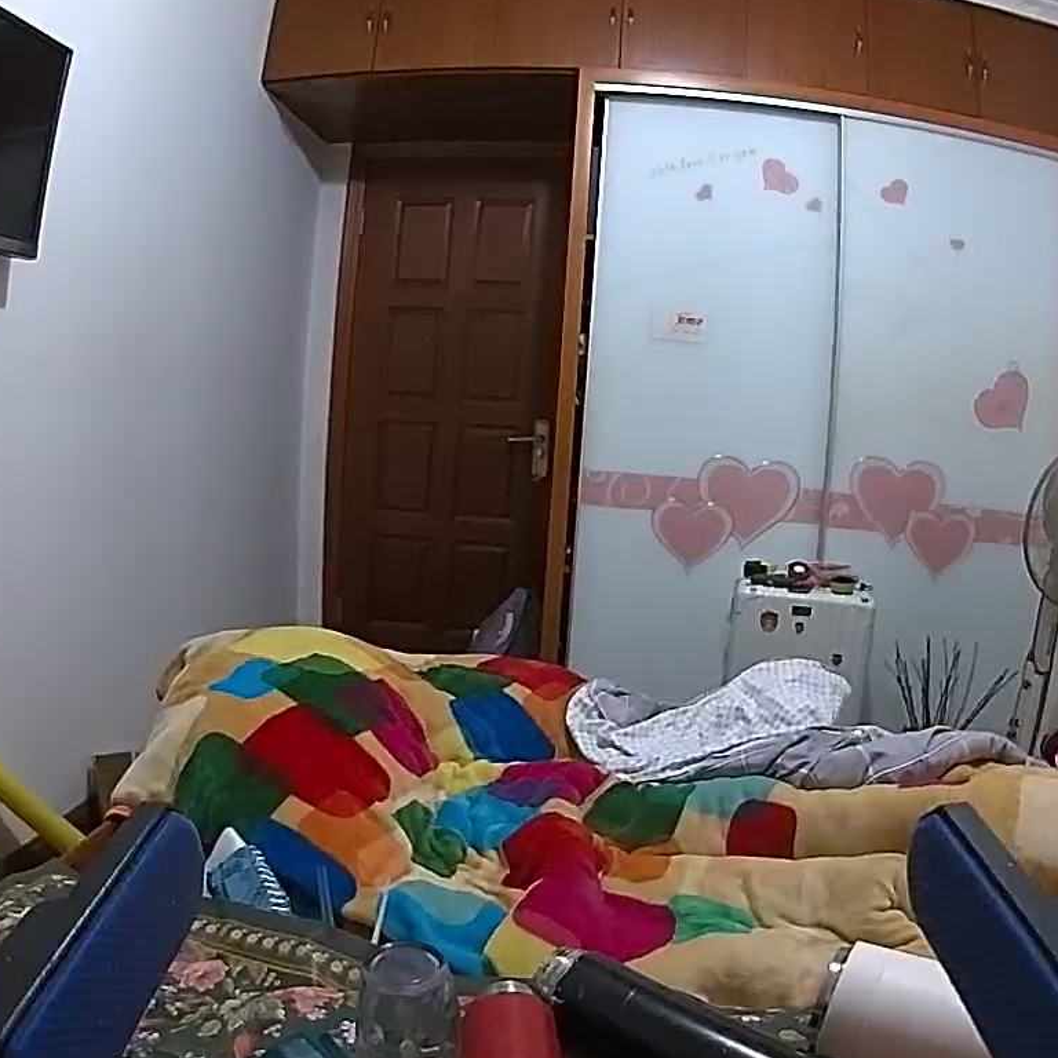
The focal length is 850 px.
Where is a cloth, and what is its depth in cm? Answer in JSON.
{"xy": [748, 718], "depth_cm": 121.2}
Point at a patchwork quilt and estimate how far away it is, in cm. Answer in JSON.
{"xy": [419, 799], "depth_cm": 102.0}
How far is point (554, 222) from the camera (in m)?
2.876
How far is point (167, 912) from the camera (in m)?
0.100
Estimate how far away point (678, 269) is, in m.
2.290
